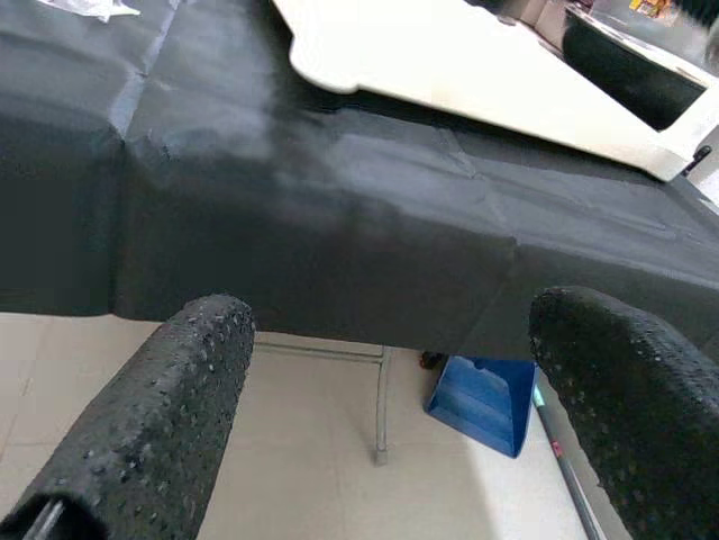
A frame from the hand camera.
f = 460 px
need distance the spot at 358,443 to the spot at 189,441
A. 96 centimetres
B. 200 centimetres
A. 96 centimetres
I want to know how far the spot at 79,222 is from the camera.
A. 14 centimetres
B. 21 centimetres
B. 21 centimetres
Camera distance of the spot at 101,468?
A. 5 centimetres
B. 9 centimetres
A. 5 centimetres
Along the viewing direction, how far away is the spot at 360,282?
A. 56 centimetres
B. 26 centimetres
B. 26 centimetres
What distance is the spot at 189,441 from the camera at?
A. 7 centimetres
B. 14 centimetres
A. 7 centimetres
Between the spot at 143,398 and the spot at 358,443, which is at greater depth?
A. the spot at 358,443
B. the spot at 143,398
A. the spot at 358,443
